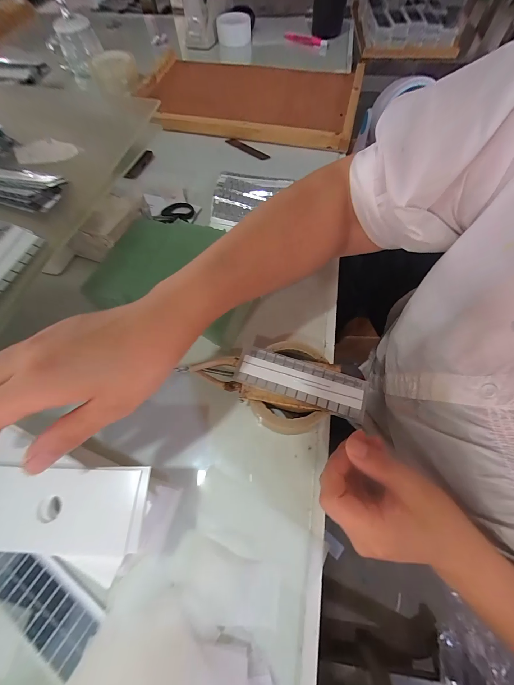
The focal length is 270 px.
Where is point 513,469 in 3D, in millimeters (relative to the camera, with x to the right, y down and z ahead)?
(186, 92, 195)

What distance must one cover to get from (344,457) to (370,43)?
1.32 meters

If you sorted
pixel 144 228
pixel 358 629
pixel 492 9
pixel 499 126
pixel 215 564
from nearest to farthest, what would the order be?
1. pixel 499 126
2. pixel 215 564
3. pixel 144 228
4. pixel 358 629
5. pixel 492 9

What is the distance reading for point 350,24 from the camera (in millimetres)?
767

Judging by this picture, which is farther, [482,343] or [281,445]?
[281,445]

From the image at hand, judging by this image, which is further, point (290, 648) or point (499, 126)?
point (290, 648)

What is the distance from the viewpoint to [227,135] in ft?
1.76

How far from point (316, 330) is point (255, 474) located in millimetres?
187

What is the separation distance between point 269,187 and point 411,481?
0.45 meters

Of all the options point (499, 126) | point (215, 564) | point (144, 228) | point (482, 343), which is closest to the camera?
point (499, 126)

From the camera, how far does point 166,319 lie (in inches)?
6.82

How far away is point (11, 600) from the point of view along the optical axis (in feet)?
0.77

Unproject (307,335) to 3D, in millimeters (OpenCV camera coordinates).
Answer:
(65, -9, 347)

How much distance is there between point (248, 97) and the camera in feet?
1.96

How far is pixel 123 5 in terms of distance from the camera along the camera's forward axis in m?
1.17

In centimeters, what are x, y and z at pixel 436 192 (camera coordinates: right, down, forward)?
(13.2, -11.1, 19.8)

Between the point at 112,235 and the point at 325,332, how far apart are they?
31.0 cm

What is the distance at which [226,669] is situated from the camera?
20.4 cm

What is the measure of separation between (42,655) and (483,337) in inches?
17.40

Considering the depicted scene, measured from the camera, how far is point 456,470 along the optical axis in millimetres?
234

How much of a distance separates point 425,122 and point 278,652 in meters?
0.42

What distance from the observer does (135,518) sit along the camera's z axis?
0.617 feet
